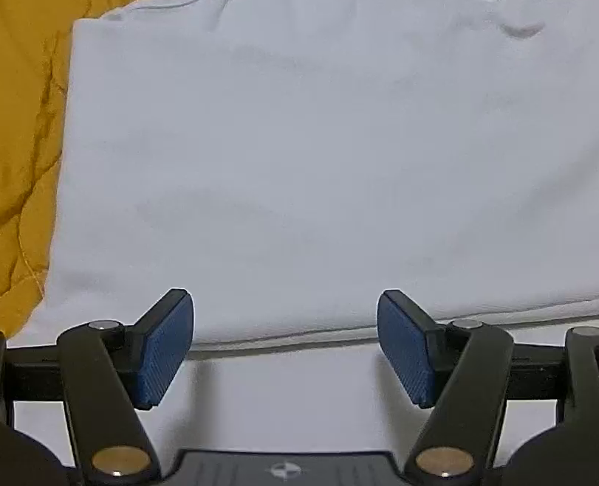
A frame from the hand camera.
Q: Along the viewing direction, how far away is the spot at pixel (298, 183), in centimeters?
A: 23.2
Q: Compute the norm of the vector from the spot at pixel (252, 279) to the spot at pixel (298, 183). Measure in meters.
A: 0.051
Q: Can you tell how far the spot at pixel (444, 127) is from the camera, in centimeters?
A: 25.2
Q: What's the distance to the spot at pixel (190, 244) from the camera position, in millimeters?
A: 213
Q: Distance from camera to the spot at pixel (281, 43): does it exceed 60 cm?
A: no
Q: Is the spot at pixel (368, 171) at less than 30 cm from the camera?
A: yes
